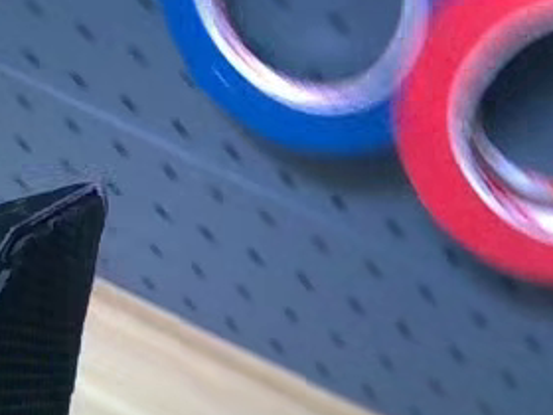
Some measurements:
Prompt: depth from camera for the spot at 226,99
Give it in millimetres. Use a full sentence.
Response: In this image, the depth of the spot at 226,99 is roughly 258 millimetres.

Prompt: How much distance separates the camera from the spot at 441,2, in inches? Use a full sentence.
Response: From the lens, the spot at 441,2 is about 7.8 inches away.

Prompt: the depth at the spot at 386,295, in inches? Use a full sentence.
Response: The spot at 386,295 has a depth from the camera of 12.4 inches.

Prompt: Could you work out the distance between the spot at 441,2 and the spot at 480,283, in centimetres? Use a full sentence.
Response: The straight-line distance between the spot at 441,2 and the spot at 480,283 is 12.3 centimetres.

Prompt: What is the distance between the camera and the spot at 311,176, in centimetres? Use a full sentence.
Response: The distance from the camera to the spot at 311,176 is 28.3 centimetres.

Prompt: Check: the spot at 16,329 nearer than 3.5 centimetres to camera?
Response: No

